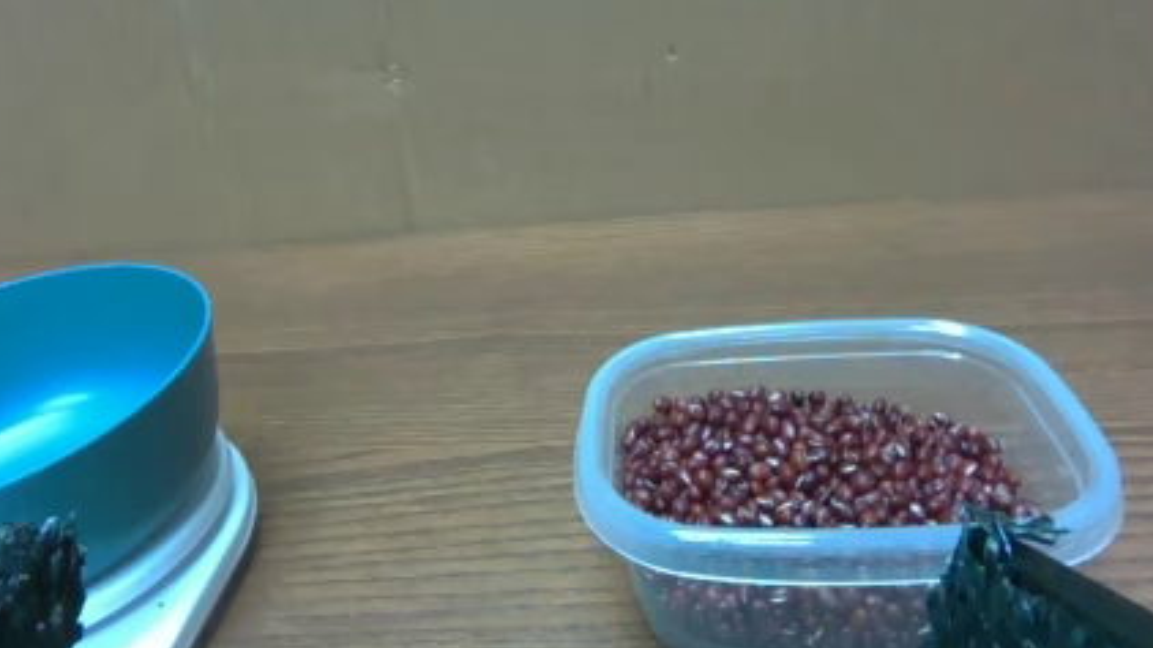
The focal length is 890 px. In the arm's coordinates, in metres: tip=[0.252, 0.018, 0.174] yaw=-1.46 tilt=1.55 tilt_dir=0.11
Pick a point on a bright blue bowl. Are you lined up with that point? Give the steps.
Bright blue bowl: at (17, 411)
Where the gripper would land if it went straight down: below the picture
Error right in the picture ≈ -0.247 m
Error up in the picture ≈ 0.253 m
Picture right, in the arm's axes = (cos(yaw), sin(yaw)) = (cos(-1.46), sin(-1.46)) = (0.111, -0.994)
Picture up, in the arm's axes = (-sin(yaw), cos(yaw)) = (0.994, 0.111)
Move = error right × picture right + error up × picture up = -0.247 × (0.111, -0.994) + 0.253 × (0.994, 0.111) = (0.224, 0.274) m
Target = tip + move = (0.252, 0.018) + (0.224, 0.274) = (0.476, 0.292) m
Distance to move = √(0.224² + 0.274²) = 0.354 m
Lined up (within 0.02 m)? 0.354 ≥ 0.02, so no
